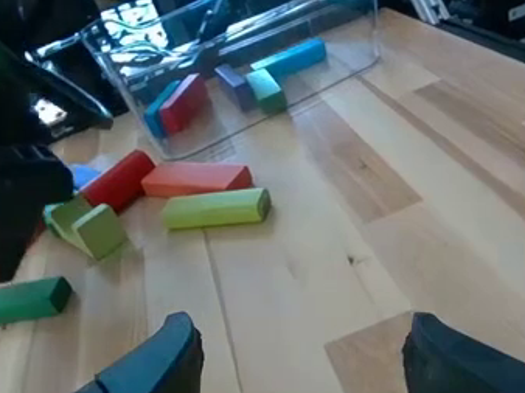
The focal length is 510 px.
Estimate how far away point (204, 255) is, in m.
0.325
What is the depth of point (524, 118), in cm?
32.6
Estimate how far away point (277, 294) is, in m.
0.276
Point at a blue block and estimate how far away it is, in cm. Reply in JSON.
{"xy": [306, 53], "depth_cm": 43.9}
